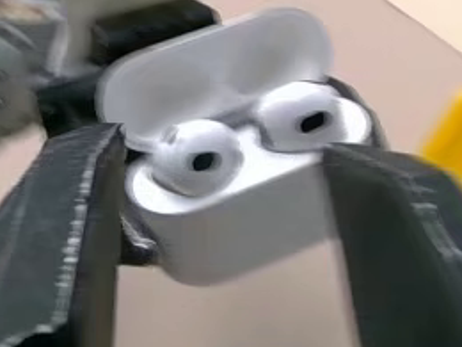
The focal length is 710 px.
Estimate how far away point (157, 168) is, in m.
0.137
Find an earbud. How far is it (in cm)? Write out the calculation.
Position in the image: (199, 155)
Edges: (162, 140), (234, 175)
Size in the image = sqrt((234 - 162)^2 + (175 - 140)^2) = 80 px
Physical size ≈ 1.5 cm
Depth = focal length * physical size / size in the image = 710 * 1.5 / 80 = 13.3 cm
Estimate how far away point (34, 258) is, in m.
0.064
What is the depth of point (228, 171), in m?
0.135
